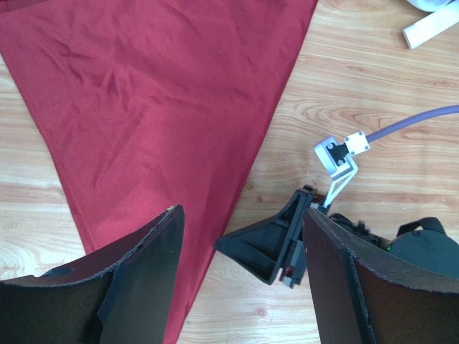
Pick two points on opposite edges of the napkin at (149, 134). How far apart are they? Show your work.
Real size ≈ 27.7 cm
Opposite edges: (13, 79), (247, 175)
Apparent size = √((247 − 13)² + (175 − 79)²) = 253 px
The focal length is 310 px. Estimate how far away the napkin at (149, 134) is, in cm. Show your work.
Distance from the camera = focal length × real size ÷ apparent size = 310 × 27.7 ÷ 253 = 33.9 cm
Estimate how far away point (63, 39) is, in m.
0.339
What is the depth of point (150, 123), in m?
0.360
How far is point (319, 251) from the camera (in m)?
0.116
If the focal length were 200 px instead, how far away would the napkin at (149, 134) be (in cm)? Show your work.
Distance from the camera = focal length × real size ÷ apparent size = 200 × 27.7 ÷ 253 = 21.9 cm
